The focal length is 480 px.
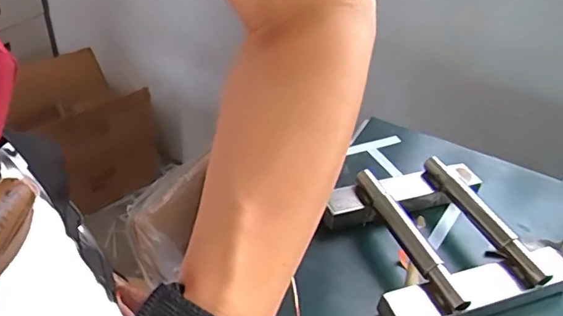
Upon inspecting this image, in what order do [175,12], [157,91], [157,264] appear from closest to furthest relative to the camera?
[157,264] → [175,12] → [157,91]

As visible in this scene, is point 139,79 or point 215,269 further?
point 139,79

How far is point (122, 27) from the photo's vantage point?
142.8 cm

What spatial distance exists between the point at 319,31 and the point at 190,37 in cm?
119.5

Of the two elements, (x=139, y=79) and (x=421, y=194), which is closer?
(x=421, y=194)

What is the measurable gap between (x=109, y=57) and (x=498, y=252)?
1335 millimetres

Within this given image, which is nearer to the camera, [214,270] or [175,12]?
[214,270]

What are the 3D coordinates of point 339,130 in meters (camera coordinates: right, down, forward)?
(0.025, -0.012, 0.215)

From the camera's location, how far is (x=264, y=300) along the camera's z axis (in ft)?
0.63

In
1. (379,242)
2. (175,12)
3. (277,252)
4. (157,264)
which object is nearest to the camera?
(277,252)

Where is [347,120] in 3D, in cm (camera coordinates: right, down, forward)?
(2.9, -1.7, 21.9)

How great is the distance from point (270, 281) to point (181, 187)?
0.83 metres

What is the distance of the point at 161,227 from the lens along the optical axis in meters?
0.95

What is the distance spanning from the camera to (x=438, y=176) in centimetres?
56.1

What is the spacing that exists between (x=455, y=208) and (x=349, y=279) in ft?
0.51

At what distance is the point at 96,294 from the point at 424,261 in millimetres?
294

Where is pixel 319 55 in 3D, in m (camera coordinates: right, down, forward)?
(0.017, -0.047, 0.220)

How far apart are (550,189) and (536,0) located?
620 millimetres

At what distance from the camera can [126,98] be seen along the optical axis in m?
1.37

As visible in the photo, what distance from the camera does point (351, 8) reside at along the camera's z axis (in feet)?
0.75

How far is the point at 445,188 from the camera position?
1.816 feet

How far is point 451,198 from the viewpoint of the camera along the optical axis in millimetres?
546

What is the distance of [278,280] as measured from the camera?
0.643ft
